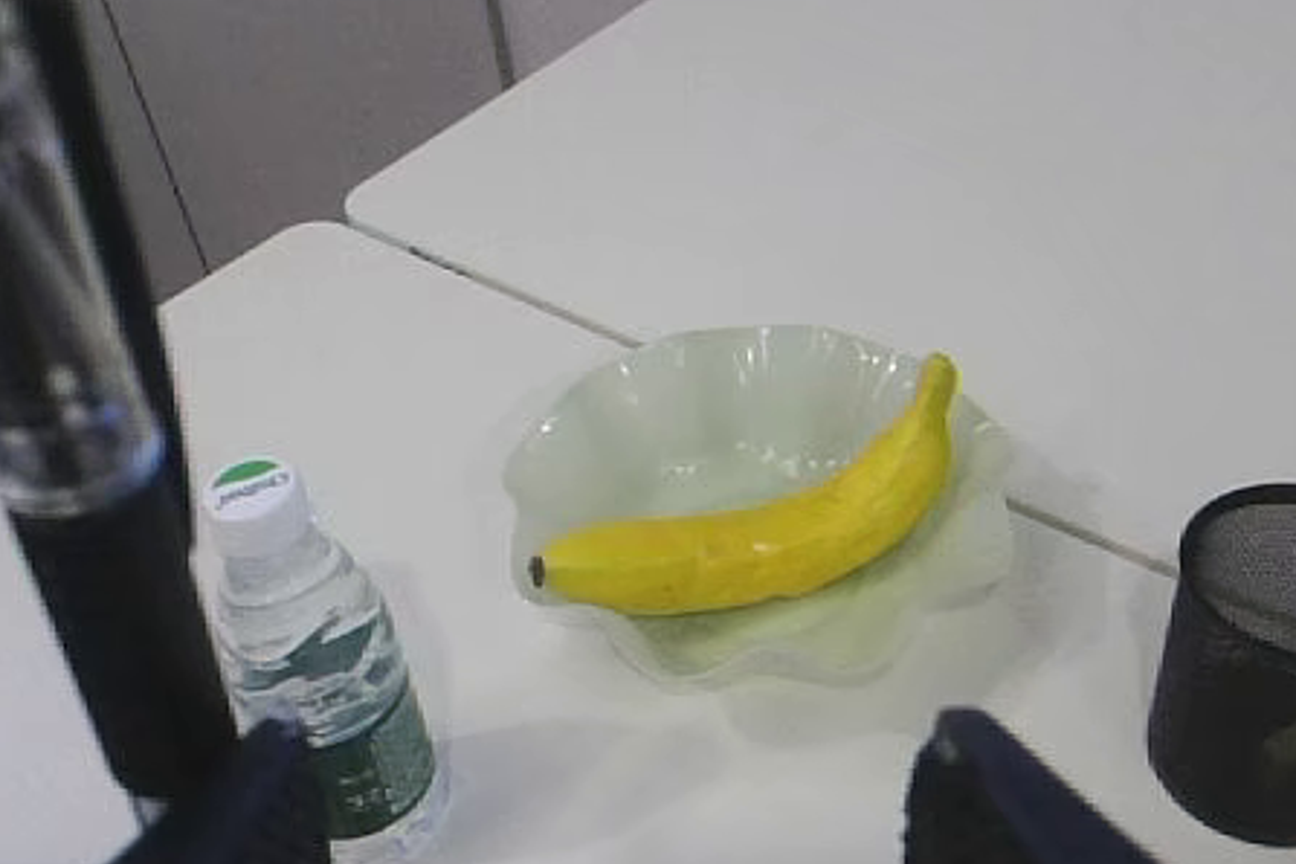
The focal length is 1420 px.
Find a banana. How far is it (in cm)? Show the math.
Location: (758, 532)
Endpoints: (600, 606), (950, 437)
Apparent span = sqrt((950 - 600)^2 + (606 - 437)^2) = 389 px
Real span ≈ 16.8 cm
Distance from the camera = focal length * real span / apparent span = 1420 * 16.8 / 389 = 61.3 cm
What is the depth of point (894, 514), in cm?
61.4
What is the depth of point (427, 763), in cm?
54.1
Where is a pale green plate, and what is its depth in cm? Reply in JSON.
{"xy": [966, 575], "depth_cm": 59.2}
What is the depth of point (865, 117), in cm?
94.9
